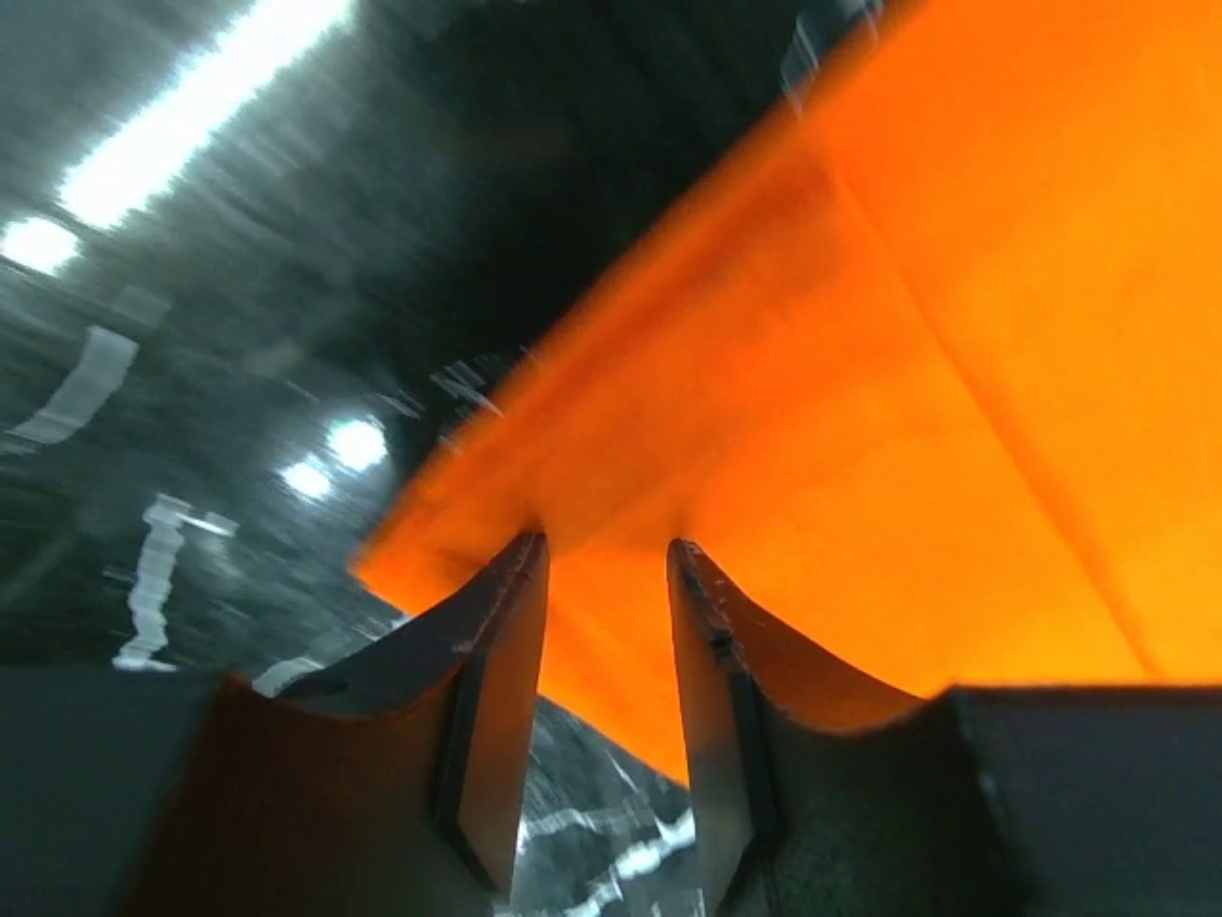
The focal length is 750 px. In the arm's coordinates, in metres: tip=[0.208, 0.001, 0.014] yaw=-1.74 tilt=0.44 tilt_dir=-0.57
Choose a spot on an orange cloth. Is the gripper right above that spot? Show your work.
Orange cloth: at (905, 367)
Where the gripper would land: (598, 543)
Gap right in the picture ≈ 0.061 m
Gap up in the picture ≈ 0.037 m
Picture right, in the arm's axes = (cos(yaw), sin(yaw)) = (cos(-1.74), sin(-1.74)) = (-0.168, -0.986)
Picture up, in the arm's axes = (-sin(yaw), cos(yaw)) = (0.986, -0.168)
Move = gap right × picture right + gap up × picture up = 0.061 × (-0.168, -0.986) + 0.037 × (0.986, -0.168) = (0.026, -0.066) m
Goal = tip + move = (0.208, 0.001) + (0.026, -0.066) = (0.234, -0.065) m
Distance to move = √(0.026² + (-0.066)²) = 0.071 m
Lined up (within 0.02 m)? 0.071 ≥ 0.02, so no
